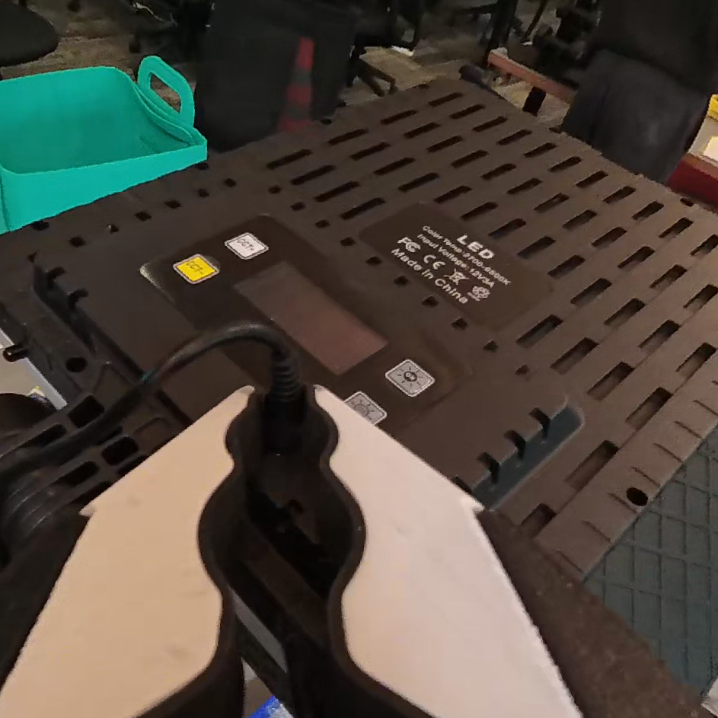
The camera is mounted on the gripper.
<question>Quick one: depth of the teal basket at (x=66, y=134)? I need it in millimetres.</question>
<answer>1312 mm</answer>
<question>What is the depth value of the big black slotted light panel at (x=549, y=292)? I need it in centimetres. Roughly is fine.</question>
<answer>23 cm</answer>
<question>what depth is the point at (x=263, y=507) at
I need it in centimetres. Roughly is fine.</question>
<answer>14 cm</answer>
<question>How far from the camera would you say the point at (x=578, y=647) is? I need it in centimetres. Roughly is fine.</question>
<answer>7 cm</answer>
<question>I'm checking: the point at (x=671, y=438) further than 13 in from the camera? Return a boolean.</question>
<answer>false</answer>
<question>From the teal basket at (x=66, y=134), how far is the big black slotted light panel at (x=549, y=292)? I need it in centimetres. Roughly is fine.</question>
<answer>135 cm</answer>
